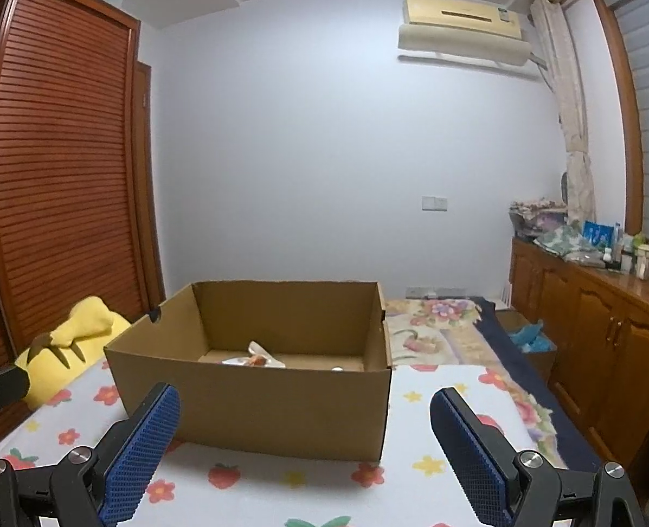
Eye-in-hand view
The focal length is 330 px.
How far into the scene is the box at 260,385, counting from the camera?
Its depth is about 0.285 meters.
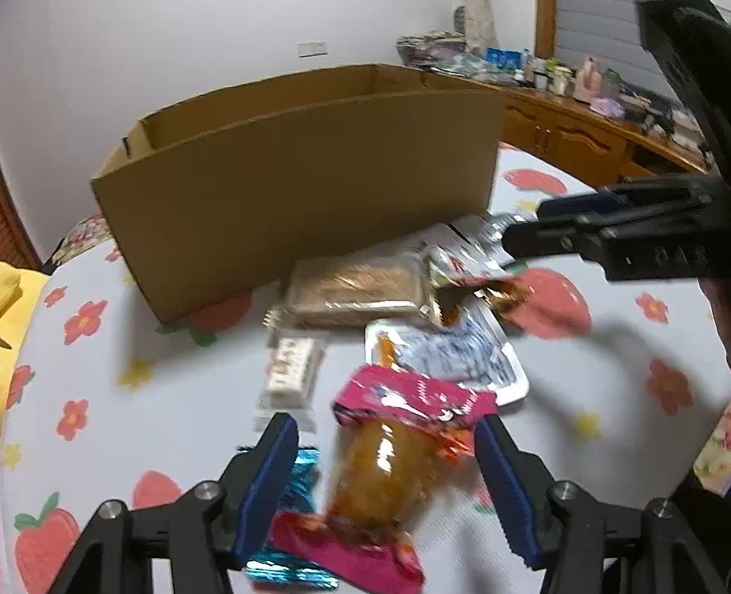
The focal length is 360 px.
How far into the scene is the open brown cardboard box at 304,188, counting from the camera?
Its depth is about 0.227 meters.
